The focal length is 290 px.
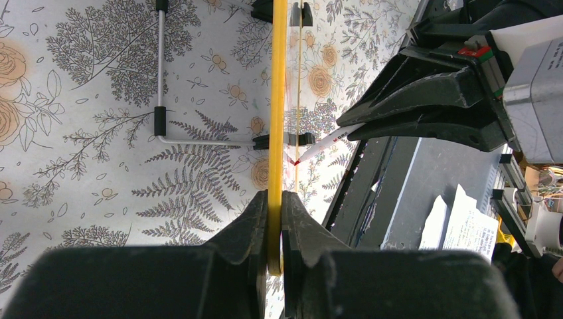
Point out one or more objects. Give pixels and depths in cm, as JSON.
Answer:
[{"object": "marker", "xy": [325, 142], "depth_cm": 26.6}]

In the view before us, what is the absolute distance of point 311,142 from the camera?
33.1 cm

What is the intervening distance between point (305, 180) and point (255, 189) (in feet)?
0.243

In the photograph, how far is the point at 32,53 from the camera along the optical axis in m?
0.209

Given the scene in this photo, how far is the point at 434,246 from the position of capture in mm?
562

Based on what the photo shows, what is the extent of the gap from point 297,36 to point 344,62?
8.8cm

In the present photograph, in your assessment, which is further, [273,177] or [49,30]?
[49,30]

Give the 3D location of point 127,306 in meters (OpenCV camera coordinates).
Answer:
(-0.017, 0.015, 0.030)

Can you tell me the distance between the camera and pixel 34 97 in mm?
210

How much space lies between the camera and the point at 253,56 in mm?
318

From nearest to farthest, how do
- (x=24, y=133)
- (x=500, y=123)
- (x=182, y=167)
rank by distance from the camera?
(x=500, y=123) < (x=24, y=133) < (x=182, y=167)

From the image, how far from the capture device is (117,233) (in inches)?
9.59

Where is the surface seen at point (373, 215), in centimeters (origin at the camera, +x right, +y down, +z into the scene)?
(14.2, 8.3, 44.6)

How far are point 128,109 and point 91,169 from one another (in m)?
0.058

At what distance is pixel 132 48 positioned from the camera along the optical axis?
0.811ft

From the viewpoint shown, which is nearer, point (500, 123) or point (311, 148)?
point (500, 123)

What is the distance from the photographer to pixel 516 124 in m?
0.118

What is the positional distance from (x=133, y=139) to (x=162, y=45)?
3.58 inches
